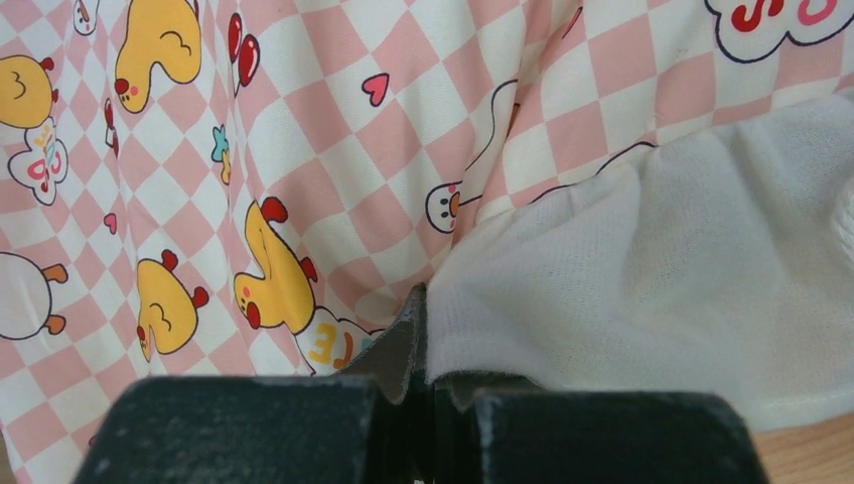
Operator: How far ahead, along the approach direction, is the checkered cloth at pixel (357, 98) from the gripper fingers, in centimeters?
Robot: Around 3.1 centimeters
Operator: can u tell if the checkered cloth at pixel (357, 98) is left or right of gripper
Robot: Left
